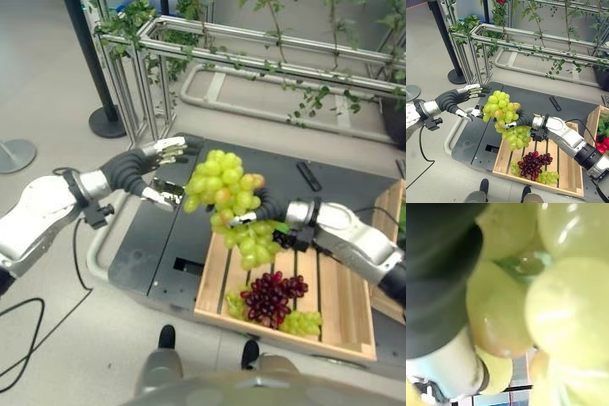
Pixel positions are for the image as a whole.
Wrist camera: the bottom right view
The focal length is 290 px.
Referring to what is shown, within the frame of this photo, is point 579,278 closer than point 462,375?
Yes

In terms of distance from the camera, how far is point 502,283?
9.3cm

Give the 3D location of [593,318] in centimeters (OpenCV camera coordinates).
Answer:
(1.9, 0.3, 6.4)

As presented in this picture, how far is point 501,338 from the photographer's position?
9.2 cm

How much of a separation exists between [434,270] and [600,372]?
4.5 cm

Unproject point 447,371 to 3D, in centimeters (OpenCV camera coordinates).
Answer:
(-1.9, 2.2, 9.1)

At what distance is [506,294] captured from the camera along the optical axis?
0.091 meters

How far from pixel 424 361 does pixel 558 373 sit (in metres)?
0.039

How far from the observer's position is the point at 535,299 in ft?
0.234

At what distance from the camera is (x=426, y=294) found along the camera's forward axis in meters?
0.065

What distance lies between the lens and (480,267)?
0.094 meters

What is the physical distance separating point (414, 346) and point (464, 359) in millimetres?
20

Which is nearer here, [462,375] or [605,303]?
[605,303]

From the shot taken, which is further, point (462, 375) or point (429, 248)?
point (462, 375)

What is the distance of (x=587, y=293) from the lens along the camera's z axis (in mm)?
65

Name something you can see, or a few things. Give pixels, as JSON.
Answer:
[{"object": "grapes", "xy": [608, 306]}]

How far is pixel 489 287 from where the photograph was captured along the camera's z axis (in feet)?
0.300

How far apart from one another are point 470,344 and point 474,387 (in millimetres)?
23
